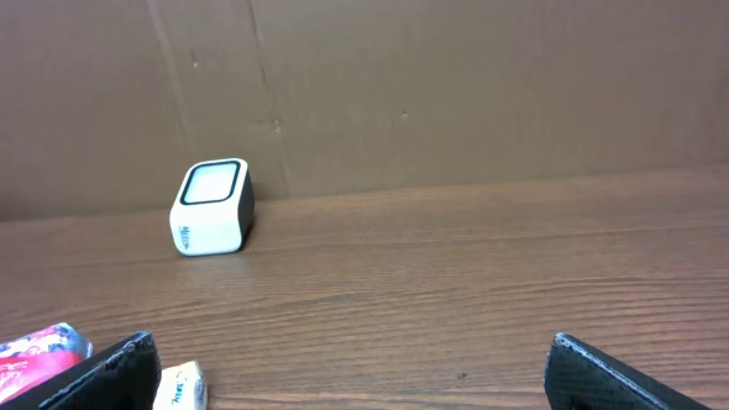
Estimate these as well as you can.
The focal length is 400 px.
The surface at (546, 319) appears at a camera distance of 348 mm.
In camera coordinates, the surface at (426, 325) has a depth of 357 mm.
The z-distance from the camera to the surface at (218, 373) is 330 mm.
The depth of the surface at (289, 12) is 539 mm.
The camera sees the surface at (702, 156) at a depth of 593 mm.
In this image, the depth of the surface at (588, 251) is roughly 431 mm.
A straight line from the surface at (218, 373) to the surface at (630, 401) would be 329 mm long.
